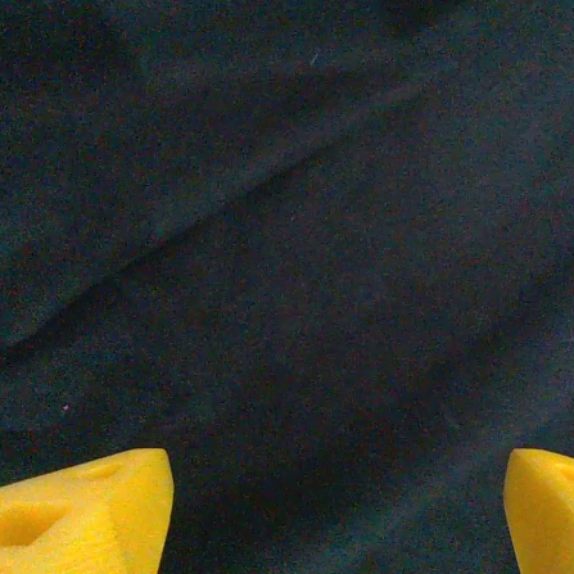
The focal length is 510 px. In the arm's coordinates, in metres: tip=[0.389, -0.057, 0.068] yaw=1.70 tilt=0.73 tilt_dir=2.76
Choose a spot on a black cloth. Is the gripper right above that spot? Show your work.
Black cloth: at (340, 243)
Where the gripper would land: (274, 450)
Error right in the picture ≈ 0.017 m
Error up in the picture ≈ 0.056 m
Picture right, in the arm's axes = (cos(yaw), sin(yaw)) = (cos(1.70), sin(1.70)) = (-0.129, 0.992)
Picture up, in the arm's axes = (-sin(yaw), cos(yaw)) = (-0.992, -0.129)
Move = error right × picture right + error up × picture up = 0.017 × (-0.129, 0.992) + 0.056 × (-0.992, -0.129) = (-0.058, 0.010) m
New position = tip + move = (0.389, -0.057) + (-0.058, 0.010) = (0.331, -0.047) m
Distance to move = √((-0.058)² + 0.010²) = 0.059 m
Lined up (within 0.02 m)? 0.059 ≥ 0.02, so no
